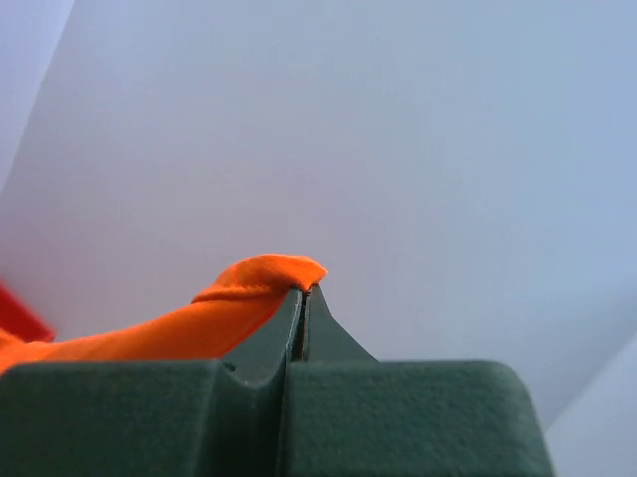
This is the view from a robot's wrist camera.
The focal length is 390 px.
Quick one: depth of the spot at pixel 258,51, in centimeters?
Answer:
Around 70.1 centimeters.
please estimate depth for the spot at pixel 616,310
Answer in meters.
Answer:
Around 0.603 meters.
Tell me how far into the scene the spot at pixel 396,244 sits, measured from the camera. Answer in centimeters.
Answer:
Around 68.0 centimeters.
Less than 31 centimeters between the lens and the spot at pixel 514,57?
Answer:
No.
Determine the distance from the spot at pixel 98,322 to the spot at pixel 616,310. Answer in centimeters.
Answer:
Around 99.9 centimeters.
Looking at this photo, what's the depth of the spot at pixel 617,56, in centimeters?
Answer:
Around 56.3 centimeters.
